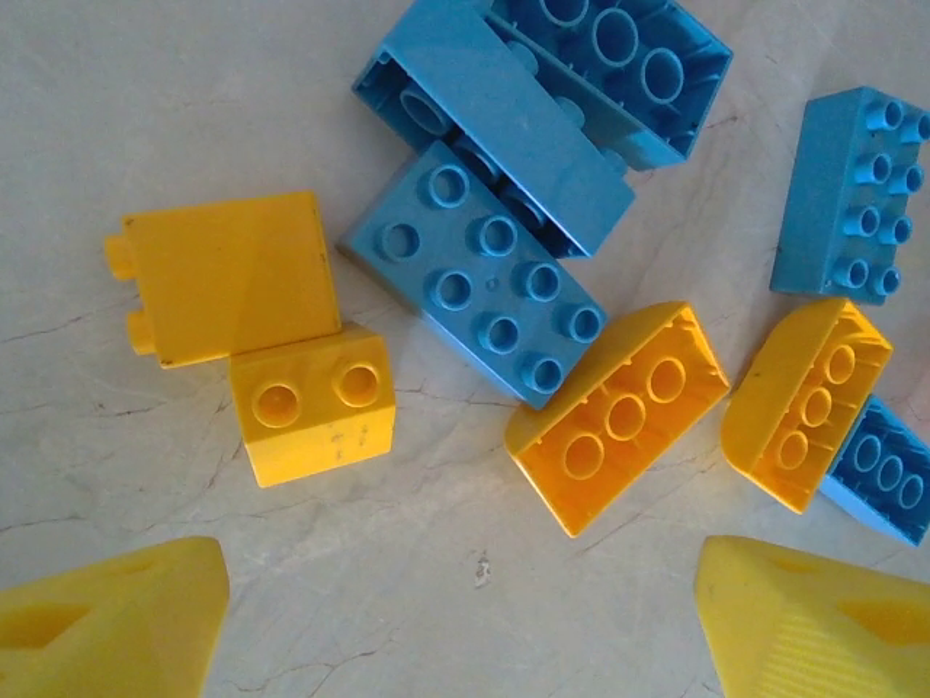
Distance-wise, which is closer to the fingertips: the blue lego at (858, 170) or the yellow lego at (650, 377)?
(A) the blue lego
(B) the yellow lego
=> B
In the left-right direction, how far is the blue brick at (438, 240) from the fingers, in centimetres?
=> 0.5 centimetres left
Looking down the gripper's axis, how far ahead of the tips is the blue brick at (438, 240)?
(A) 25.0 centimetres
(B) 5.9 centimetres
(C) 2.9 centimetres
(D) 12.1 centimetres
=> B
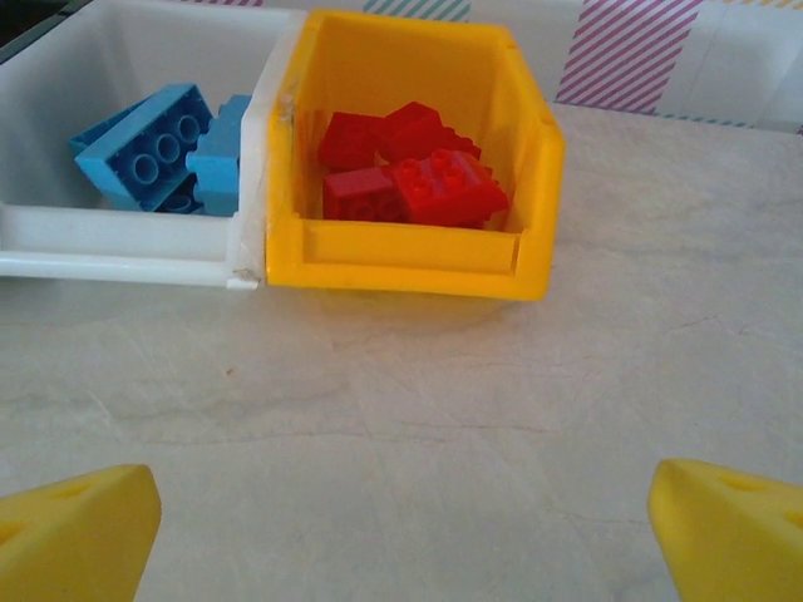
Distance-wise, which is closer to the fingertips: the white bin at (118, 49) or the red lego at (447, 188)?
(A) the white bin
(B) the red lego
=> B
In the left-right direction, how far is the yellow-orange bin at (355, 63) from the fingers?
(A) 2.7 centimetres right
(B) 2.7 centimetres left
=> B
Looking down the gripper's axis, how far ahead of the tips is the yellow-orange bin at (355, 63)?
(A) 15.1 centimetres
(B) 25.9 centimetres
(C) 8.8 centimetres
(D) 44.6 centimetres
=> B
